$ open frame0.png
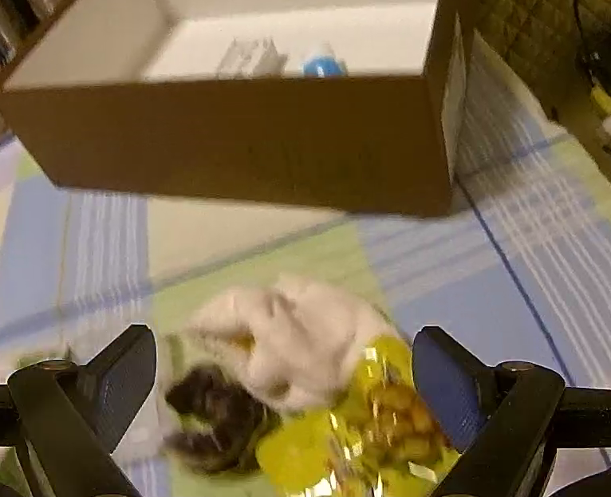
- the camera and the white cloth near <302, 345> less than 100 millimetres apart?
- no
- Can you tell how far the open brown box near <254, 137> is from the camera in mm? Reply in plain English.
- Estimated at 356 millimetres.
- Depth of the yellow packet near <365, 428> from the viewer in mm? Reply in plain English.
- The yellow packet near <365, 428> sits about 284 millimetres away.
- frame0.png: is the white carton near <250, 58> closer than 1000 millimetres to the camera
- yes
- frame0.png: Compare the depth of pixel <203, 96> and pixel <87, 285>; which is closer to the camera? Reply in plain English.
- Pretty sure it's pixel <203, 96>.
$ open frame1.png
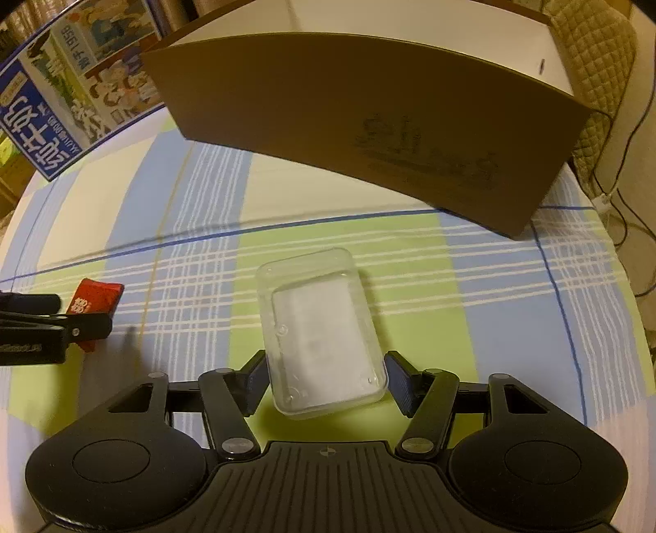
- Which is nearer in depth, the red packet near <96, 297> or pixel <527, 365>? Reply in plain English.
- It looks like pixel <527, 365> is nearer.
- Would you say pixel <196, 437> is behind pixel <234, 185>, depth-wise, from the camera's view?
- no
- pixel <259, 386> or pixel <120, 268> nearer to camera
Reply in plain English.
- Pixel <259, 386>, it seems.
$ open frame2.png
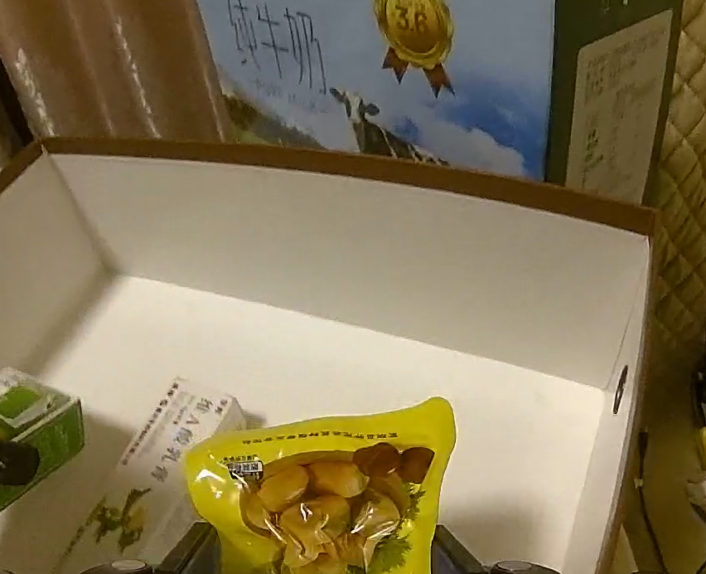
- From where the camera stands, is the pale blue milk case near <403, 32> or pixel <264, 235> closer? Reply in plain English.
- the pale blue milk case near <403, 32>
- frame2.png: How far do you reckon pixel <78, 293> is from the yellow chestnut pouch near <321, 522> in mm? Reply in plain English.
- About 322 millimetres.
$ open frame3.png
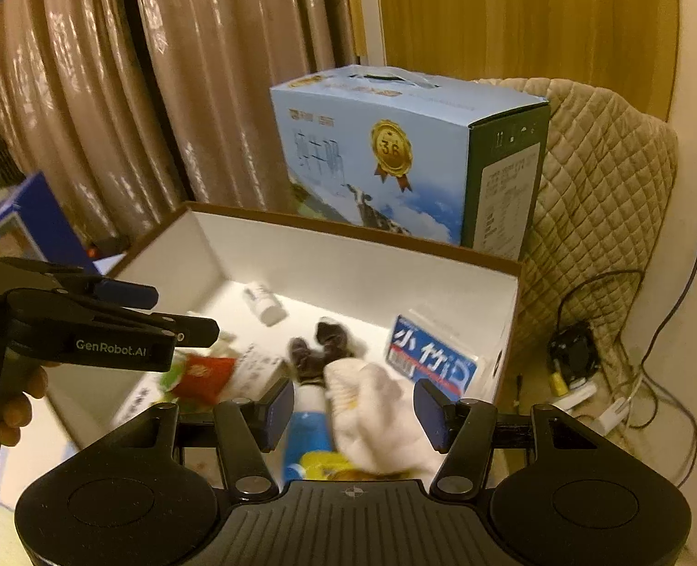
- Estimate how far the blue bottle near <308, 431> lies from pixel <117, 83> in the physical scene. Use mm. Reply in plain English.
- Somewhere around 1437 millimetres.
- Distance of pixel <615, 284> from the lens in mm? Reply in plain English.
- Depth: 487 millimetres.
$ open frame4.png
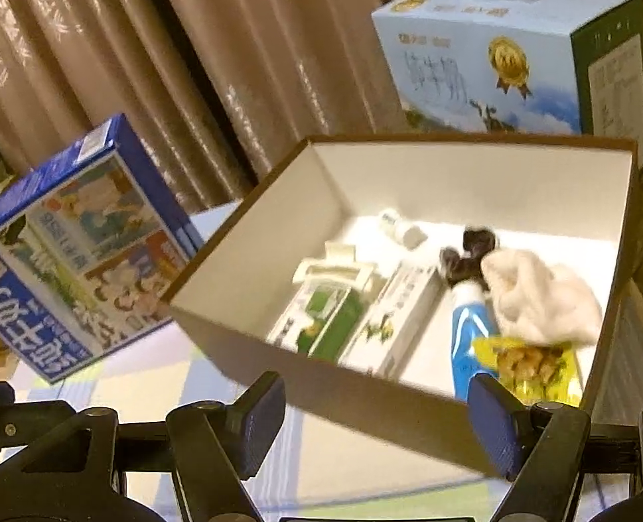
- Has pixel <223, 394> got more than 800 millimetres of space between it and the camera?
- no
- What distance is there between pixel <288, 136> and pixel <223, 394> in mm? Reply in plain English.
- ~1263 millimetres
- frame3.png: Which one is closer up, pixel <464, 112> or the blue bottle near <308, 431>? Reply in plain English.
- Pixel <464, 112> is in front.
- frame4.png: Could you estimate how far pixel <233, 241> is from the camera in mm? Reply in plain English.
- Maybe 467 millimetres.
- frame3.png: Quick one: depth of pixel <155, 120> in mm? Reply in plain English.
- Pixel <155, 120> sits about 1110 millimetres away.
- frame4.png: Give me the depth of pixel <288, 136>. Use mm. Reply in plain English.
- Depth: 1608 millimetres.
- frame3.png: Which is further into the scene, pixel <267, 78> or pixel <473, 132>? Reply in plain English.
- Probably pixel <267, 78>.
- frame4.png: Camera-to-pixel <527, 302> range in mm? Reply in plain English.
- 349 millimetres.
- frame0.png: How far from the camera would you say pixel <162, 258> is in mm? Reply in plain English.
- I'd estimate 418 millimetres.
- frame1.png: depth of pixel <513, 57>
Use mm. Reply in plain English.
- Pixel <513, 57> sits about 231 millimetres away.
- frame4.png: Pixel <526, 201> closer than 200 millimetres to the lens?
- no
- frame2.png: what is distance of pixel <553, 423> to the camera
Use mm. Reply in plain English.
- 289 millimetres.
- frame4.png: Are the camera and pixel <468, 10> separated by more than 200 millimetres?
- yes
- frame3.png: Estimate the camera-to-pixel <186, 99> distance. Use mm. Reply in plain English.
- 1073 millimetres, roughly.
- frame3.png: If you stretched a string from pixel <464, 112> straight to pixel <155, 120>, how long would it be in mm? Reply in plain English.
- I get 1358 millimetres.
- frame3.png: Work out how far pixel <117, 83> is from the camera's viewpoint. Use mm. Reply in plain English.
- Close to 946 millimetres.
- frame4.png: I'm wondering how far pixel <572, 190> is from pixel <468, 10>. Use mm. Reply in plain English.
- I get 196 millimetres.
